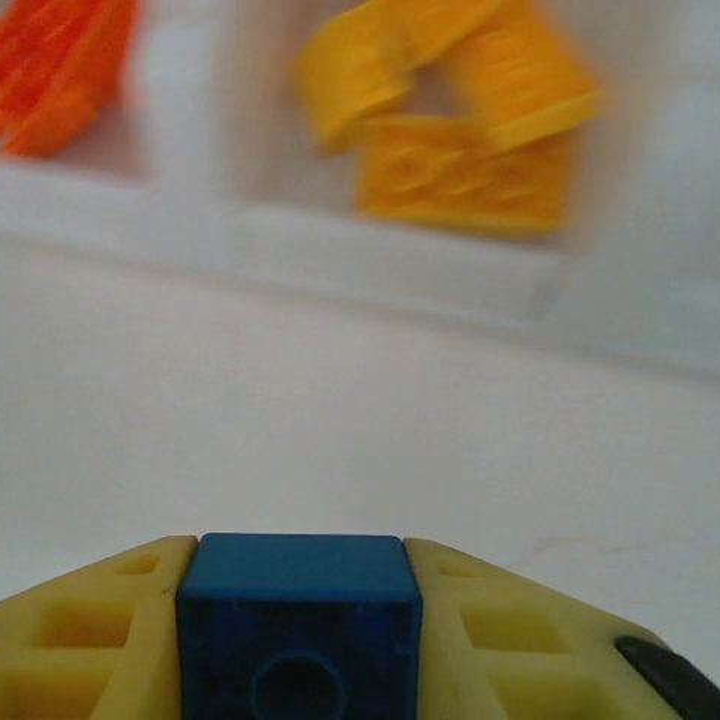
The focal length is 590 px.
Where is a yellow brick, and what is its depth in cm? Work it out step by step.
Position in the image: (525, 81)
Opposite edges: (474, 107), (571, 44)
Span in the image = √((571 − 474)² + (107 − 44)²) = 116 px
Actual span ≈ 3.3 cm
Depth = focal length × actual span ÷ span in the image = 590 × 3.3 ÷ 116 = 16.8 cm
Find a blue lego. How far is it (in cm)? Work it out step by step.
Position in the image: (299, 626)
Opposite edges: (179, 627), (419, 627)
Span in the image = 419 − 179 = 240 px
Actual span ≈ 2.7 cm
Depth = focal length × actual span ÷ span in the image = 590 × 2.7 ÷ 240 = 6.6 cm
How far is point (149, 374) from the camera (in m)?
0.226
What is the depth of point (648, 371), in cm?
19.7
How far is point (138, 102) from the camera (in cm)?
15.2
